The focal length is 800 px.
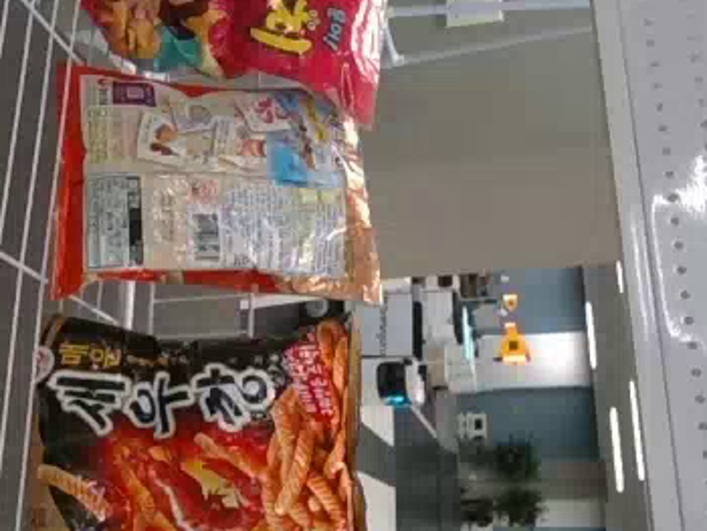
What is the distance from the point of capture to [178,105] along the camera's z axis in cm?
53.8

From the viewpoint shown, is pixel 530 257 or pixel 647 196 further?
pixel 530 257

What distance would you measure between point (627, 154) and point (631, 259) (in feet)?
0.24

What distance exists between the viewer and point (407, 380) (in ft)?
14.52

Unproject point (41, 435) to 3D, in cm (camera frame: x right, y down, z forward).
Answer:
(-17.9, 9.7, 43.7)

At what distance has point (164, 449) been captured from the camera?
442 millimetres

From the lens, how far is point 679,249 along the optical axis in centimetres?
51.2

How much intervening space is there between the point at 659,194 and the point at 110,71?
370 mm

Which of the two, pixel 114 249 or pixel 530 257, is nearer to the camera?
pixel 114 249

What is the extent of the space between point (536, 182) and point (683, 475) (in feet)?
4.45

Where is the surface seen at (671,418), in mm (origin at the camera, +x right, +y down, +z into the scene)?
(184, 90, 478)

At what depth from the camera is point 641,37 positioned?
1.849ft

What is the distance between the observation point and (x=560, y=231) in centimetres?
204.0

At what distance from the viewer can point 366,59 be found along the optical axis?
0.58 m

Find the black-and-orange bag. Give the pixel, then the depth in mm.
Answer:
(196, 461), 441 mm

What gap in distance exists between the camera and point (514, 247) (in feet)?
7.10

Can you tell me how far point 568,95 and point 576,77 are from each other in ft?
0.14
